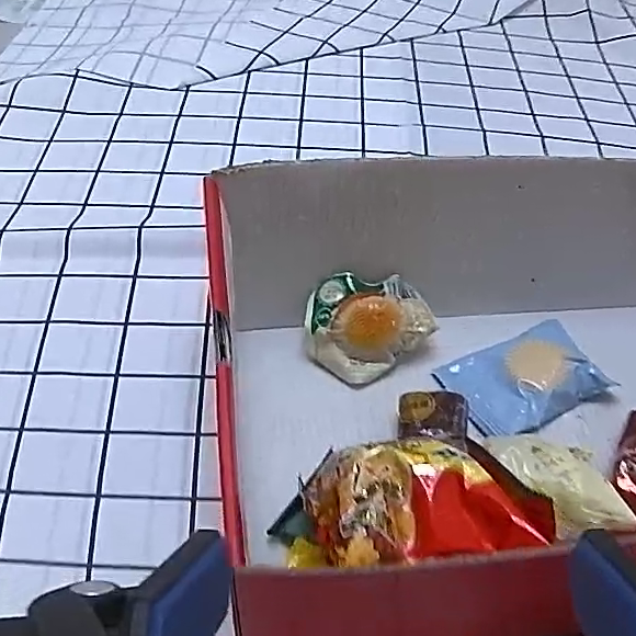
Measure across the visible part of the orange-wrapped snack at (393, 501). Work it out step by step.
Actual size ≈ 8.4 cm
Edges: (309, 512), (521, 486)
Apparent size = √((521 − 309)² + (512 − 486)²) = 214 px
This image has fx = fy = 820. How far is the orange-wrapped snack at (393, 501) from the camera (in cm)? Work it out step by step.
Depth = focal length × actual size / apparent size = 820 × 8.4 / 214 = 32.2 cm
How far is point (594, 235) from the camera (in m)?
0.46
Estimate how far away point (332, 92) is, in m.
0.65
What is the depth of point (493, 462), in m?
0.33
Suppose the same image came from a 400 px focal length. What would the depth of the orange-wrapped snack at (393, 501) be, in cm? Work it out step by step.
Depth = focal length × actual size / apparent size = 400 × 8.4 / 214 = 15.7 cm
